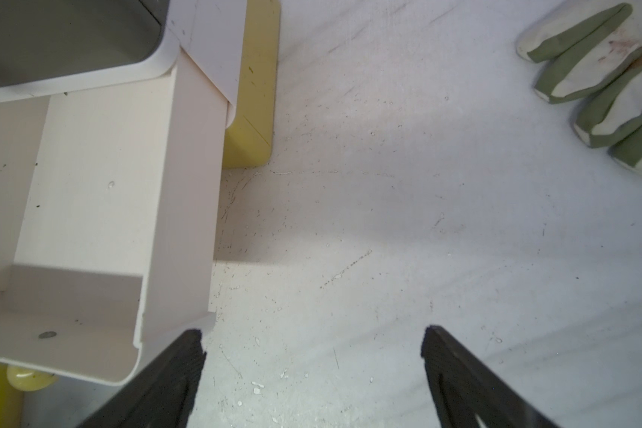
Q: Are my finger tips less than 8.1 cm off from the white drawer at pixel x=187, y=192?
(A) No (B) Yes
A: (A)
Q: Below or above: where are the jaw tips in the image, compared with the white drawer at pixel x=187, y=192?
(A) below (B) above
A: (A)
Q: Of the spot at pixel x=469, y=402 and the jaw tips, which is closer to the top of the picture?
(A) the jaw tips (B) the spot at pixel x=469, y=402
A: (A)
